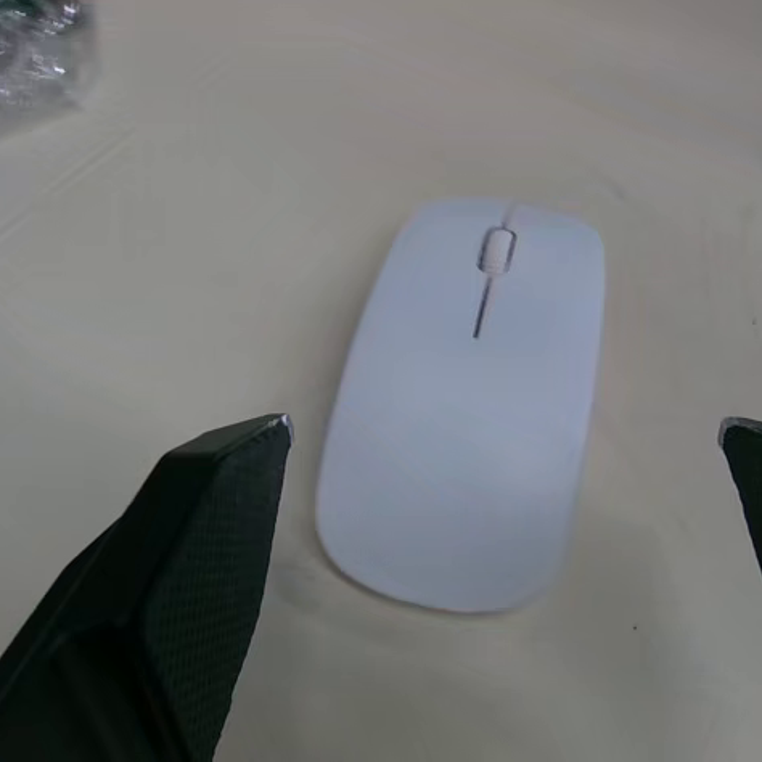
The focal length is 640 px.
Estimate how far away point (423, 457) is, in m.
0.13
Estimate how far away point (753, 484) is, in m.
0.09
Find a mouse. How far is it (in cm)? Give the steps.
Pixel: (455, 447)
Edge pixels: (341, 378), (587, 427)
Size in pixels = sqrt((587 - 341)^2 + (427 - 378)^2) = 251 px
Physical size ≈ 5.6 cm
Distance from the camera = focal length * physical size / size in pixels = 640 * 5.6 / 251 = 14.3 cm
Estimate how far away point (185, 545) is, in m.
0.06
